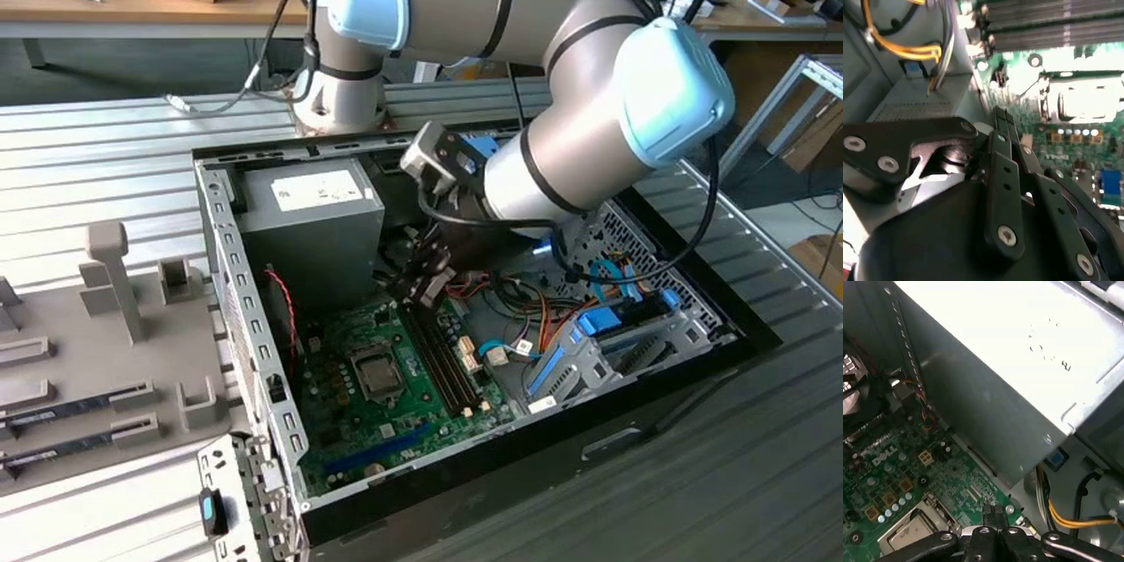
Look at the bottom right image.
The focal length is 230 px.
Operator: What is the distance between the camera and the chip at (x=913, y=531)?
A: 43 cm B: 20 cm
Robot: B
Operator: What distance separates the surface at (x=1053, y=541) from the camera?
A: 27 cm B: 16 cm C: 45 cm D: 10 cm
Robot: D
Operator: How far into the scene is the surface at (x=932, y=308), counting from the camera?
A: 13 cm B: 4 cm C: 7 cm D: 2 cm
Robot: A
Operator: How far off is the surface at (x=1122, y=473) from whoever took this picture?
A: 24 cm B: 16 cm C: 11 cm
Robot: A
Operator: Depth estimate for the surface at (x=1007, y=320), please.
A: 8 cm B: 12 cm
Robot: B
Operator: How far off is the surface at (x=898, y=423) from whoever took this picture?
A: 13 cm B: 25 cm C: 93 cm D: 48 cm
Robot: B
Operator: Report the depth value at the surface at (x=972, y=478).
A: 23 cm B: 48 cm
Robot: A
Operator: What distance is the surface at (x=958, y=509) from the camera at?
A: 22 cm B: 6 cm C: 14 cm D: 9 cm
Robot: A
